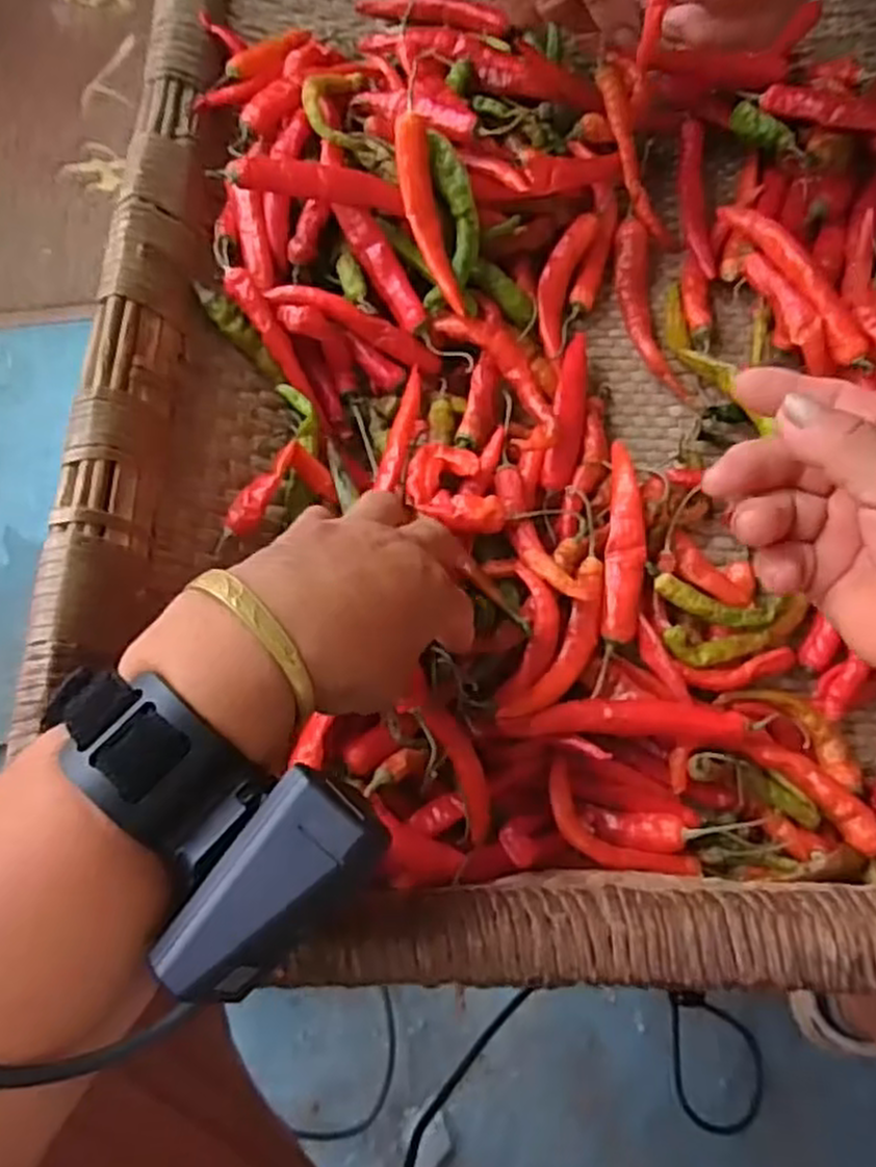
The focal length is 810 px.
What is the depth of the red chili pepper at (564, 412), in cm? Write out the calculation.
Opposite edges: (581, 333), (555, 493)
Actual span ~ 8.5 cm
Apparent span = sqrt((581 - 555)**2 + (493 - 333)**2) = 162 px
Distance from the camera = focal length * actual span / apparent span = 810 * 8.5 / 162 = 42.5 cm
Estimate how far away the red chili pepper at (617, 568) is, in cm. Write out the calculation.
Opposite edges: (620, 442), (599, 695)
Actual span ~ 12.4 cm
Apparent span = sqrt((620 - 599)**2 + (695 - 442)**2) = 254 px
Distance from the camera = focal length * actual span / apparent span = 810 * 12.4 / 254 = 39.5 cm
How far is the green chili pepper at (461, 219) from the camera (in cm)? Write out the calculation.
Opposite edges: (433, 130), (468, 284)
Actual span ~ 8.3 cm
Apparent span = sqrt((468 - 433)**2 + (284 - 130)**2) = 158 px
Distance from the camera = focal length * actual span / apparent span = 810 * 8.3 / 158 = 42.6 cm
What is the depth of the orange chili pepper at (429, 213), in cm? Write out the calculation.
Opposite edges: (409, 110), (455, 313)
Actual span ~ 10.7 cm
Apparent span = sqrt((455 - 409)**2 + (313 - 110)**2) = 208 px
Distance from the camera = focal length * actual span / apparent span = 810 * 10.7 / 208 = 41.7 cm
